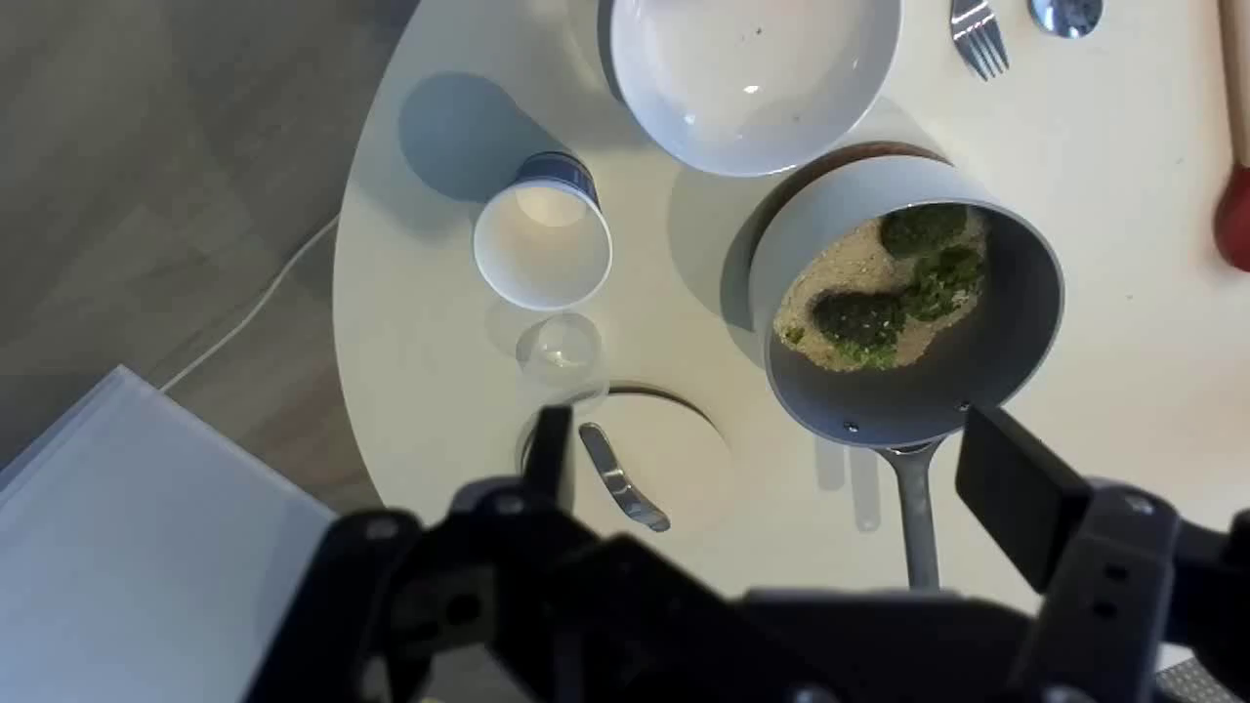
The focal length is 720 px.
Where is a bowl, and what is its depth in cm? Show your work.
Location: (748, 74)
Edges: (619, 88), (880, 88)
Span in pixels = 880 - 619 = 261 px
Real span ≈ 16.8 cm
Distance from the camera = focal length · real span / span in pixels = 720 · 16.8 / 261 = 46.3 cm
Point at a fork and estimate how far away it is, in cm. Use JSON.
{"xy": [979, 57], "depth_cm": 49.7}
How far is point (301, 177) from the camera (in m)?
1.276
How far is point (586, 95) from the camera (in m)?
0.511
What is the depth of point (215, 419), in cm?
155.8
